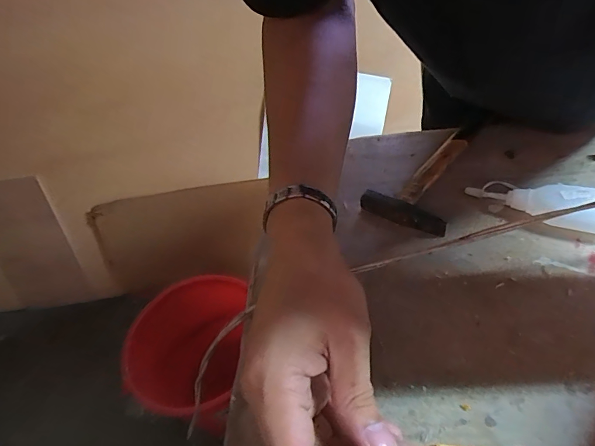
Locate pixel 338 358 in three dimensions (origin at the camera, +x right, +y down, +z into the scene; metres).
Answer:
(0.021, 0.068, 0.195)

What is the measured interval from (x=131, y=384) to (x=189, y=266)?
350 mm

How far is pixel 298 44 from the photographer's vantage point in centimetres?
32.2

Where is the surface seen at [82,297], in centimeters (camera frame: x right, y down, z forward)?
(-72.2, 25.3, 139.0)

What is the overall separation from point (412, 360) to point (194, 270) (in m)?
0.97

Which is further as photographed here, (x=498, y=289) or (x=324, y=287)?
(x=498, y=289)

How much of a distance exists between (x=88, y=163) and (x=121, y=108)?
17.6 cm

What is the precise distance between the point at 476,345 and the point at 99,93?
984 mm

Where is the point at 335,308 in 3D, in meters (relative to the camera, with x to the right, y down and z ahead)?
(0.020, 0.044, 0.201)

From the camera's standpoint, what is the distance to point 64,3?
2.087 ft

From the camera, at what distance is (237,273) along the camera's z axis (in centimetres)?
120.8

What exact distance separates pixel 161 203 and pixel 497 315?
3.228ft

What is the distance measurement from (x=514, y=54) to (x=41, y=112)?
2.658 feet

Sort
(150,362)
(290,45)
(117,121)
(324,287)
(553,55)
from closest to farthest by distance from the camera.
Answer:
1. (324,287)
2. (553,55)
3. (290,45)
4. (150,362)
5. (117,121)

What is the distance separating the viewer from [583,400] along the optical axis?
21.3cm

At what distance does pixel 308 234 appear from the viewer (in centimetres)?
22.7

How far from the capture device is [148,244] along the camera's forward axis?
1.13 meters

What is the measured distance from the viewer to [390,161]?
40.0 cm

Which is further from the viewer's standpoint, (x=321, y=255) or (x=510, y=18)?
(x=510, y=18)

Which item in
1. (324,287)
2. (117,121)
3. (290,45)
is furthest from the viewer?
(117,121)

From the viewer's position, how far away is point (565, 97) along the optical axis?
29.1 centimetres

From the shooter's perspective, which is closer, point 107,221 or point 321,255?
point 321,255

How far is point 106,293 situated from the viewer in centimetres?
148.5
